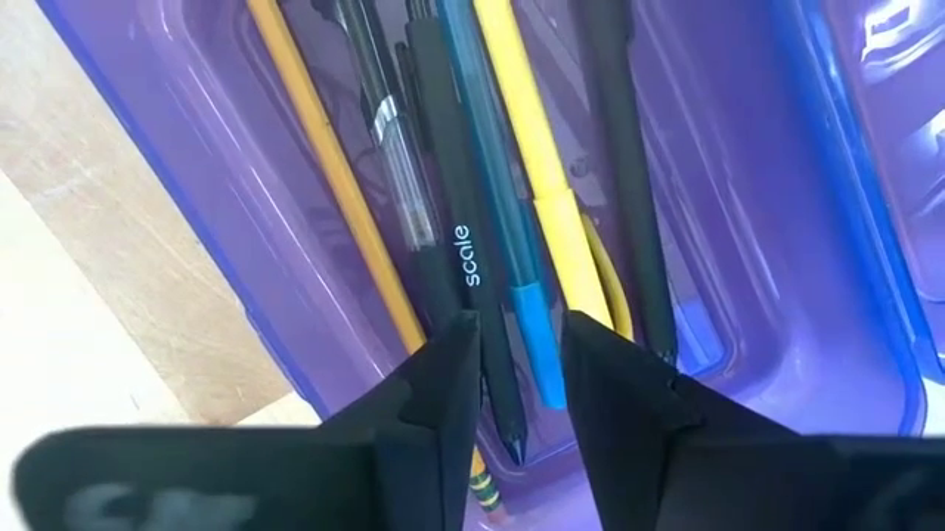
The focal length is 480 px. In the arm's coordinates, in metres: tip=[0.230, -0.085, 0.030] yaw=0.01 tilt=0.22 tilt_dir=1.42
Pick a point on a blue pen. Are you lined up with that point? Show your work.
Blue pen: at (510, 252)
Spot straight below the gripper: (503, 310)
Offset right in the picture: about 0.002 m
Offset up in the picture: about 0.017 m
Picture right, in the arm's axes = (cos(yaw), sin(yaw)) = (cos(0.01), sin(0.01)) = (1.000, 0.010)
Picture up, in the arm's axes = (-sin(yaw), cos(yaw)) = (-0.010, 1.000)
Move = offset right * picture right + offset up * picture up = 0.002 * (1.000, 0.010) + 0.017 * (-0.010, 1.000) = (0.002, 0.017) m
New position = tip + move = (0.230, -0.085) + (0.002, 0.017) = (0.232, -0.068) m
Distance to move = sqrt(0.002^2 + 0.017^2) = 0.017 m
Lined up (within 0.02 m)? 0.017 < 0.02, so yes
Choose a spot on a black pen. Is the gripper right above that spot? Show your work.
Black pen: at (443, 252)
Spot straight below the gripper: (503, 310)
Offset right in the picture: about -0.018 m
Offset up in the picture: about 0.017 m
Picture right, in the arm's axes = (cos(yaw), sin(yaw)) = (cos(0.01), sin(0.01)) = (1.000, 0.010)
Picture up, in the arm's axes = (-sin(yaw), cos(yaw)) = (-0.010, 1.000)
Move = offset right * picture right + offset up * picture up = -0.018 * (1.000, 0.010) + 0.017 * (-0.010, 1.000) = (-0.018, 0.017) m
New position = tip + move = (0.230, -0.085) + (-0.018, 0.017) = (0.212, -0.068) m
Distance to move = sqrt((-0.018)^2 + 0.017^2) = 0.025 m
Lined up (within 0.02 m)? 0.025 >= 0.02, so no
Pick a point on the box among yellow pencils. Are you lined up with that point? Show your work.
Box among yellow pencils: at (768, 280)
Spot straight below the gripper: (503, 310)
Offset right in the picture: about 0.087 m
Offset up in the picture: about 0.007 m
Picture right, in the arm's axes = (cos(yaw), sin(yaw)) = (cos(0.01), sin(0.01)) = (1.000, 0.010)
Picture up, in the arm's axes = (-sin(yaw), cos(yaw)) = (-0.010, 1.000)
Move = offset right * picture right + offset up * picture up = 0.087 * (1.000, 0.010) + 0.007 * (-0.010, 1.000) = (0.087, 0.008) m
New position = tip + move = (0.230, -0.085) + (0.087, 0.008) = (0.317, -0.077) m
Distance to move = sqrt(0.087^2 + 0.008^2) = 0.087 m
Lined up (within 0.02 m)? 0.087 >= 0.02, so no
